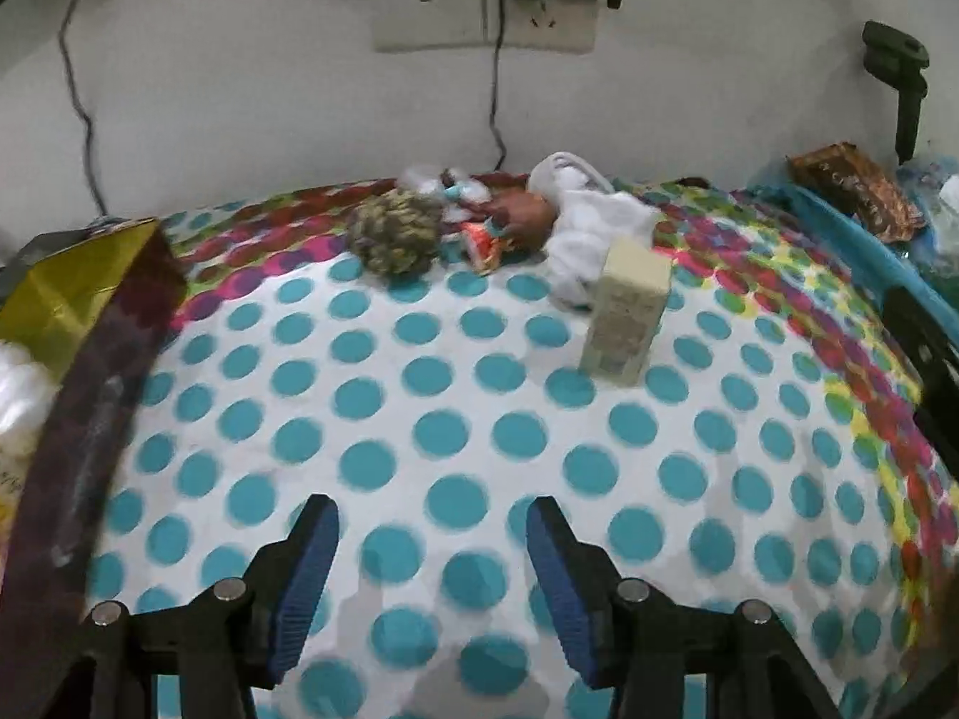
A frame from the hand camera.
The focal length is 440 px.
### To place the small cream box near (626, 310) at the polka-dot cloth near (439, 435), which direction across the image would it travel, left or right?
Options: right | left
left

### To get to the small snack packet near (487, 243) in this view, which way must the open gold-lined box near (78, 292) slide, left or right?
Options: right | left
right

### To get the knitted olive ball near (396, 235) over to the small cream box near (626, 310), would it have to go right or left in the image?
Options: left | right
right

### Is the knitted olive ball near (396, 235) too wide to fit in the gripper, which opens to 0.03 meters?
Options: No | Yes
Yes

